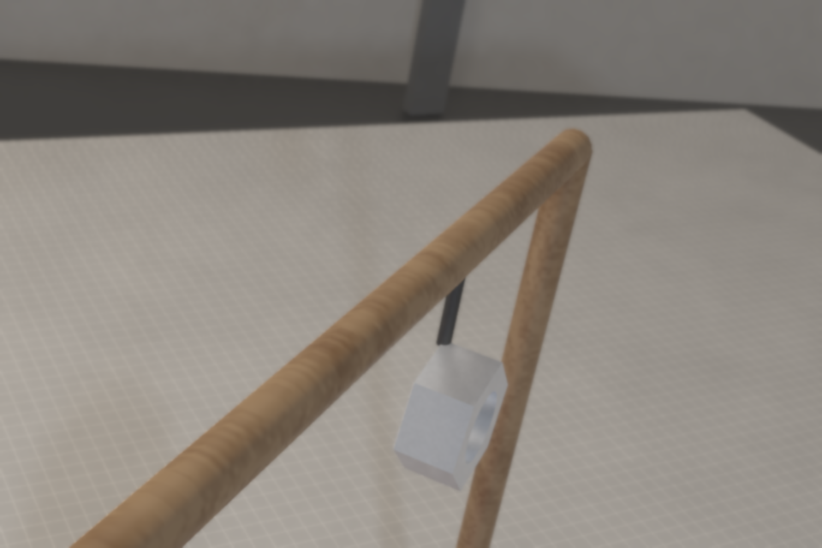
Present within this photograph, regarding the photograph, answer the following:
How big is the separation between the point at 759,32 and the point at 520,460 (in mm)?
3095

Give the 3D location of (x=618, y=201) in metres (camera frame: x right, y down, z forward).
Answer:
(0.142, -0.049, 0.868)

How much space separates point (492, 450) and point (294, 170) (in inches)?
19.33

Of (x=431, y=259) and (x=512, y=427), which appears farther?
(x=512, y=427)

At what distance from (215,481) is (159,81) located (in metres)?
2.86

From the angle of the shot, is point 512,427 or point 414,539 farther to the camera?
point 414,539

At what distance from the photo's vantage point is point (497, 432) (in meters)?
0.35

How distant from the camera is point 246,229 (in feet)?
2.42

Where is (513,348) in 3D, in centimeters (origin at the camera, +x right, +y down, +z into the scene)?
(2.7, 2.0, 33.9)

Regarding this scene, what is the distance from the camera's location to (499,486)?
36.0cm

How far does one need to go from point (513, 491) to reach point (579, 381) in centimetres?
10.8

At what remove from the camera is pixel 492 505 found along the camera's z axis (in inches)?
14.27

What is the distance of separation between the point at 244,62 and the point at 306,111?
250mm

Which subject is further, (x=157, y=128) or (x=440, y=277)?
(x=157, y=128)

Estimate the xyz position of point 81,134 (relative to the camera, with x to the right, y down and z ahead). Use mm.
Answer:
(-677, -288, 2614)

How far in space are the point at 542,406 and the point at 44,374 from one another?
23.7 cm

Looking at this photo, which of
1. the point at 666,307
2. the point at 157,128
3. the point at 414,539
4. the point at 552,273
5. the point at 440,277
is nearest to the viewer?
the point at 440,277

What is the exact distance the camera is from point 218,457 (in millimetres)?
176

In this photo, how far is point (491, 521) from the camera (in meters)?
0.36

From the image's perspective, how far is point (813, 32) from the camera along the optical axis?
3500 mm

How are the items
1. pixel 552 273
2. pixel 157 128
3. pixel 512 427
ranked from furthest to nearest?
pixel 157 128 > pixel 512 427 > pixel 552 273

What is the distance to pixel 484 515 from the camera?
0.36m

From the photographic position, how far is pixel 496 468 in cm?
35.6
